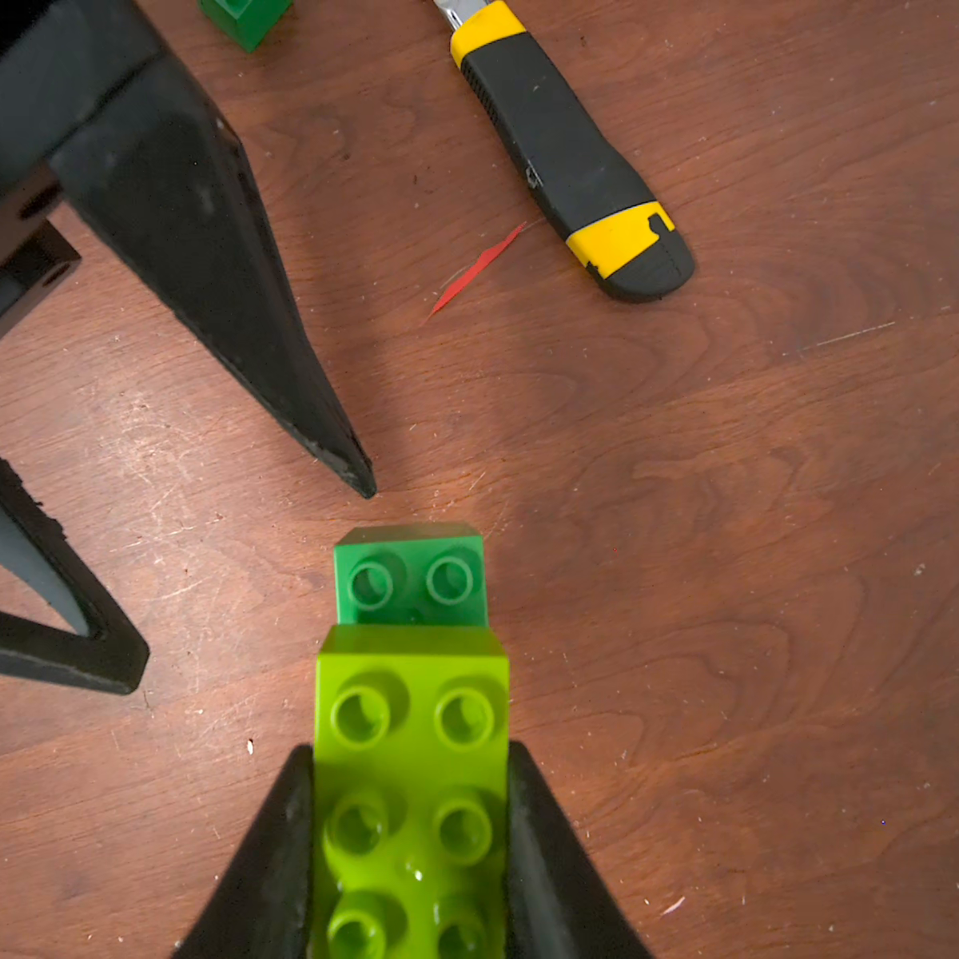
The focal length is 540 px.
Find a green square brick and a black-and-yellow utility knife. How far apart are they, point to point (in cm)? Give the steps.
Green square brick: pixel (408, 897), depth ≈ 8.2 cm
Black-and-yellow utility knife: pixel (594, 197), depth ≈ 22.8 cm
Difference across the image ≈ 18.5 cm
Depth difference = 22.8 - 8.2 = 14.6 cm
Total distance = √(difference across the image² + depth difference²) = √(18.5² + 14.6²) = 23.6 cm
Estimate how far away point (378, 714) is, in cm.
8.5
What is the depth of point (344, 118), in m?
0.242
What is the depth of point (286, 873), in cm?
7.0
